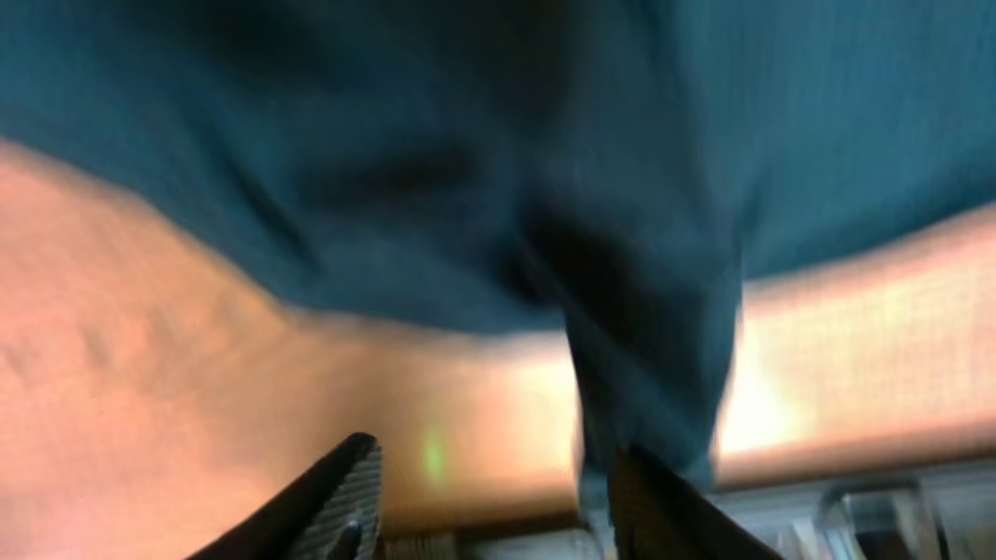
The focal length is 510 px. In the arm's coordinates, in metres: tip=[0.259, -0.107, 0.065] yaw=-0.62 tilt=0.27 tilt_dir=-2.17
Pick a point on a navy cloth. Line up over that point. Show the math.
Navy cloth: pixel (478, 165)
Where the gripper would land: (497, 217)
Error right in the picture ≈ -0.005 m
Error up in the picture ≈ 0.017 m
Picture right, in the arm's axes = (cos(yaw), sin(yaw)) = (cos(-0.62), sin(-0.62)) = (0.814, -0.581)
Picture up, in the arm's axes = (-sin(yaw), cos(yaw)) = (0.581, 0.814)
Move = error right × picture right + error up × picture up = -0.005 × (0.814, -0.581) + 0.017 × (0.581, 0.814) = (0.006, 0.017) m
New position = tip + move = (0.259, -0.107) + (0.006, 0.017) = (0.265, -0.090) m
Distance to move = √(0.006² + 0.017²) = 0.018 m
Lined up before the move (within 0.02 m)? 0.018 < 0.02, so yes
